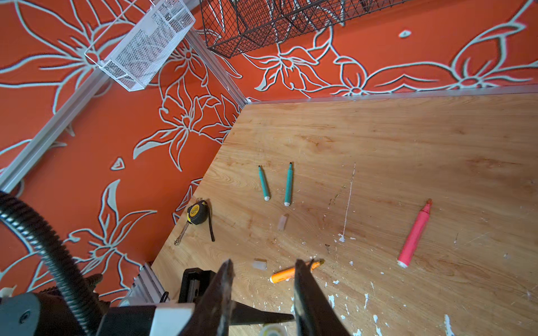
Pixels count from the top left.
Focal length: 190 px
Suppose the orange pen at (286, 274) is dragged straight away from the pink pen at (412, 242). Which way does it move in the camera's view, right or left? left
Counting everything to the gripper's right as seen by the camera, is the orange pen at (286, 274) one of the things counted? yes
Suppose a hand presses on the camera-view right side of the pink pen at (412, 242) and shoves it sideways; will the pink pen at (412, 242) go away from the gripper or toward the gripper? toward the gripper
